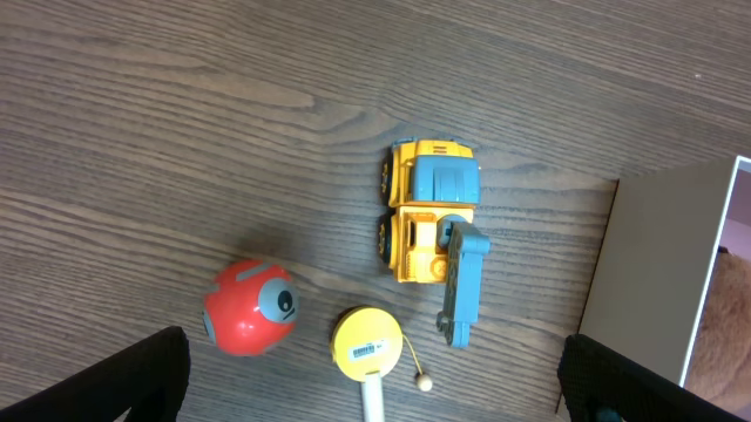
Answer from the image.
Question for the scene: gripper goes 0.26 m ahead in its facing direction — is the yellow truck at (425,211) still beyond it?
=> no
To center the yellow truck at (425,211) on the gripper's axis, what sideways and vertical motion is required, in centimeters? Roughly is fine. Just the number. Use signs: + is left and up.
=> [-3, -3]
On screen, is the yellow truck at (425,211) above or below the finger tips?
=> above
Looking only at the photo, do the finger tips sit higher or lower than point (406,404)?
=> higher
